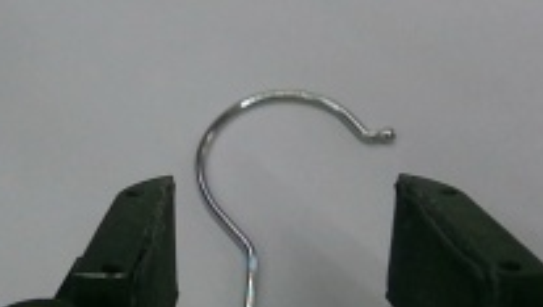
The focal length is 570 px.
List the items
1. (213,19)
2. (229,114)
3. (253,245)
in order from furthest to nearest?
(213,19), (229,114), (253,245)

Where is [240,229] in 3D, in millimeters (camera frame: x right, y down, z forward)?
(-8, 19, 140)

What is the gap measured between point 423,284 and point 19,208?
106mm

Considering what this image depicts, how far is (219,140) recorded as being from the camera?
0.507 feet

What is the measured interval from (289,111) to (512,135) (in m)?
0.059

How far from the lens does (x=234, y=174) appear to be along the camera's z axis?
0.488 feet

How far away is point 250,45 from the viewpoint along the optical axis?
0.173 meters

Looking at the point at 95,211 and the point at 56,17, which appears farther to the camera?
the point at 56,17

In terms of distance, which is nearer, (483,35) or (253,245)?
(253,245)

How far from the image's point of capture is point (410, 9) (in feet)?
0.587

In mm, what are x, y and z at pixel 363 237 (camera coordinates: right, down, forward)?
(22, 20, 138)

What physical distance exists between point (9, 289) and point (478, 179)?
119 mm

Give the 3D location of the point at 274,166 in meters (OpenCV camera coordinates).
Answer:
(0.000, 0.004, 0.150)

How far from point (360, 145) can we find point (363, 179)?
0.41 inches

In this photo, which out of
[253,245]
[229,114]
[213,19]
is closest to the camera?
[253,245]

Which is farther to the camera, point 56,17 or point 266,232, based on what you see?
point 56,17

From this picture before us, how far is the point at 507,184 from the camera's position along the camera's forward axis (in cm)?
14.5

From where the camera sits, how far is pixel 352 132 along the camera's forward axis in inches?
6.10

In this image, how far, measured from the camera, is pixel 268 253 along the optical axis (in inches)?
5.37

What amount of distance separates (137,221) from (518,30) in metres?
0.136

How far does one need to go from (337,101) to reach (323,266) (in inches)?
1.93

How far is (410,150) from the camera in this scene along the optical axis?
0.496 ft

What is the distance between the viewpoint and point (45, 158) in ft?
0.502
